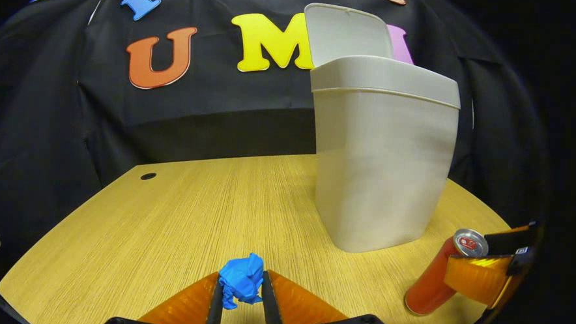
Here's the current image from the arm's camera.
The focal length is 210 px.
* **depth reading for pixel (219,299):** 9.2cm
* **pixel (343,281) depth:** 20.3cm
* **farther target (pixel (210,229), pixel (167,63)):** pixel (167,63)
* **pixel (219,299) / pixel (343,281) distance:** 16.8cm
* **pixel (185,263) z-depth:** 21.5cm
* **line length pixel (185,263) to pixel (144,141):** 61.4cm
